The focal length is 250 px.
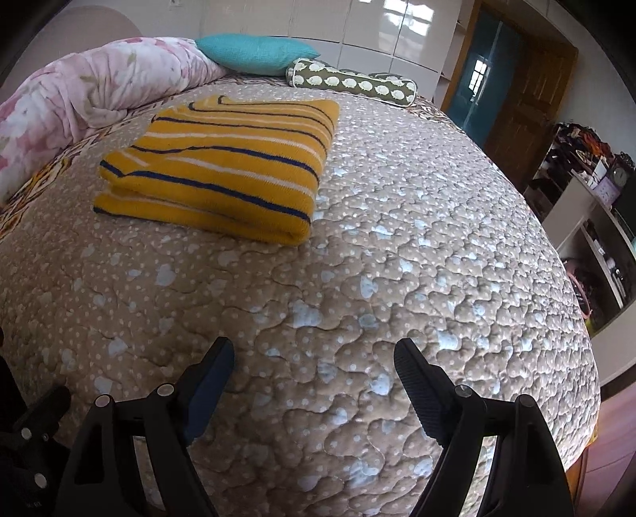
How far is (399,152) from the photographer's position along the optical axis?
33.7cm

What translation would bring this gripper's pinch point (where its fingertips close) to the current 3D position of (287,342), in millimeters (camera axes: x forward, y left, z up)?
(3, 16, -1)

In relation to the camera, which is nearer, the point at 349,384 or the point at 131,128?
the point at 349,384

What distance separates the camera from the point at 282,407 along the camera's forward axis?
111 millimetres

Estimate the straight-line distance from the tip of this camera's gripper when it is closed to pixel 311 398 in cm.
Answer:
3.1

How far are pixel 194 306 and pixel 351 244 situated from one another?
12.1 cm

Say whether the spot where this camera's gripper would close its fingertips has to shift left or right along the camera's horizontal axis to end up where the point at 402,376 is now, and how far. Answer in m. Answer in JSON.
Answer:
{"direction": "right", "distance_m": 0.040}

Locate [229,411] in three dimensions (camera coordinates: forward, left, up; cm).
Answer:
(10.5, 4.2, -7.0)

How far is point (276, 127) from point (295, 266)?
0.454 feet

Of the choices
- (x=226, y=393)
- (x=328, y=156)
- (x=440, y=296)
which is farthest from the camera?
(x=328, y=156)

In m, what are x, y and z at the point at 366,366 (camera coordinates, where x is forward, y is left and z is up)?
(0.130, -0.030, -0.052)

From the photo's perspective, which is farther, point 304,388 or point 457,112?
point 457,112

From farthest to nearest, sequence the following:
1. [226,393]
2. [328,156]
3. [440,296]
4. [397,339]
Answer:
[328,156] → [440,296] → [397,339] → [226,393]

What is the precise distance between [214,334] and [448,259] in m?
0.196

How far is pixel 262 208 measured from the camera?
0.529 feet

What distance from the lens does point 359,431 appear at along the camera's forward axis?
0.109m

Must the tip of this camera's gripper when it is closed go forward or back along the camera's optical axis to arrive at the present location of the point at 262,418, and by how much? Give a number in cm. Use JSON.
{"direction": "back", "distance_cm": 2.3}

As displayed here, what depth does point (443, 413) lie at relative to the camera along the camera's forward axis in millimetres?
62

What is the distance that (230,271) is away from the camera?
0.509 feet

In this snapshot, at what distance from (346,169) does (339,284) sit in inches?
6.35

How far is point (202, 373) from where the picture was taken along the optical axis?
0.079m

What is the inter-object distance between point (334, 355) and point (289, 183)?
122 mm

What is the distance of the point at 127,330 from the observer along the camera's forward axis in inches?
4.56

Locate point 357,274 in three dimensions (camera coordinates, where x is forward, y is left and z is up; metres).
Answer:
(0.169, -0.031, 0.000)

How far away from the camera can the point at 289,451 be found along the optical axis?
9.9 cm

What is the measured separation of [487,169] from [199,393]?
604 mm

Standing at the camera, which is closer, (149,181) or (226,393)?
(226,393)
